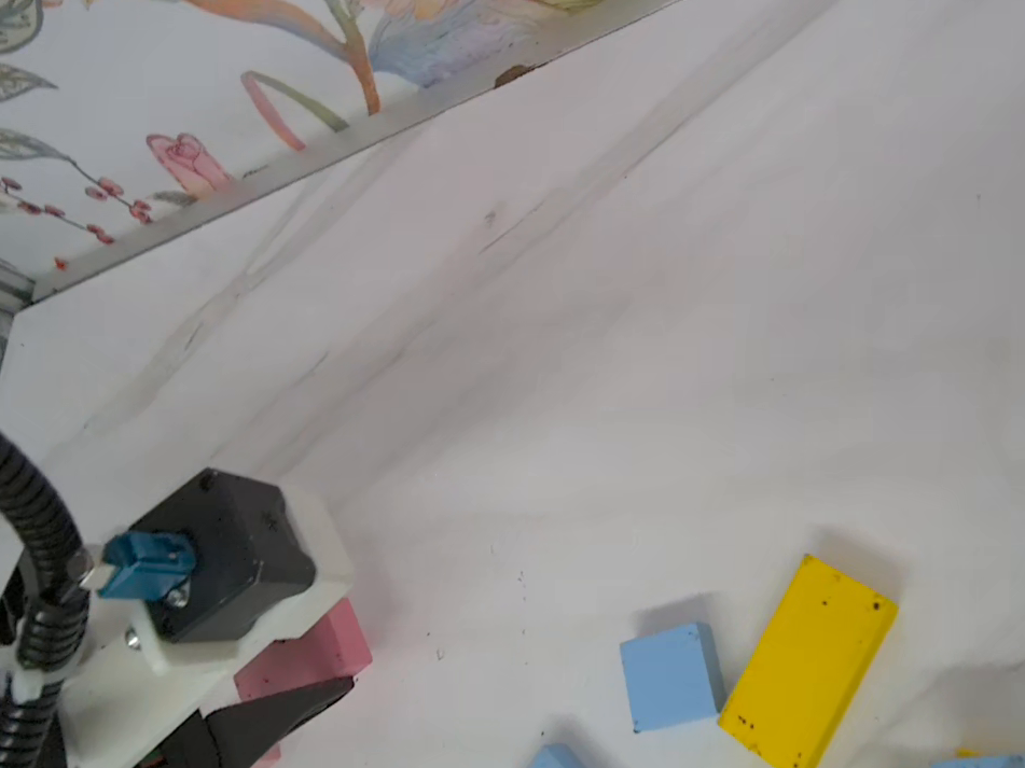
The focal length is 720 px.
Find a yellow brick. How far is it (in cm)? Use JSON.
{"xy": [830, 625], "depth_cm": 22.7}
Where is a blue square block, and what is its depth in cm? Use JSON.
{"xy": [673, 666], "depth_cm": 25.0}
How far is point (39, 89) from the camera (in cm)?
47.0
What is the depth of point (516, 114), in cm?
38.0
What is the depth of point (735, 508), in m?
0.268
